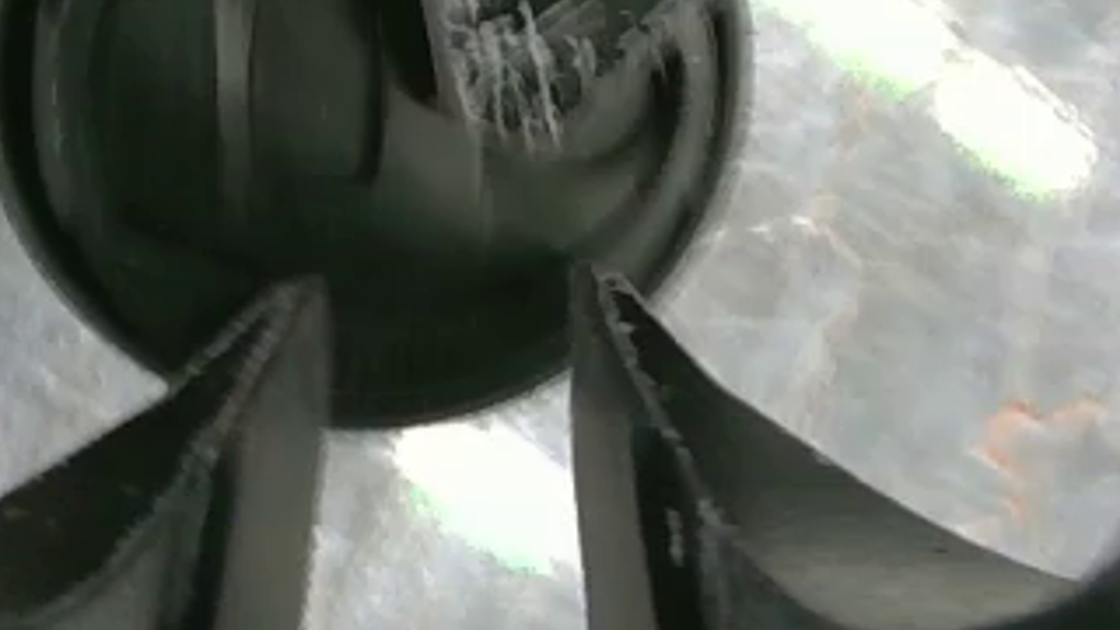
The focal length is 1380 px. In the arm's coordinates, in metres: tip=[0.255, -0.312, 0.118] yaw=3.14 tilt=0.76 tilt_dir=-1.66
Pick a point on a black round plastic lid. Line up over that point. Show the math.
Black round plastic lid: pixel (208, 78)
Where the gripper would land: (439, 299)
Offset right in the image: about -0.024 m
Offset up in the image: about 0.025 m
Image right, in the arm's axes = (cos(yaw), sin(yaw)) = (cos(3.14), sin(3.14)) = (-1.000, 0.002)
Image up, in the arm's axes = (-sin(yaw), cos(yaw)) = (-0.002, -1.000)
Move = offset right * image right + offset up * image up = -0.024 * (-1.000, 0.002) + 0.025 * (-0.002, -1.000) = (0.024, -0.025) m
New position = tip + move = (0.255, -0.312) + (0.024, -0.025) = (0.279, -0.337) m
Distance to move = sqrt(0.024^2 + (-0.025)^2) = 0.035 m
Lined up to begin with (within 0.02 m)? 0.035 >= 0.02, so no
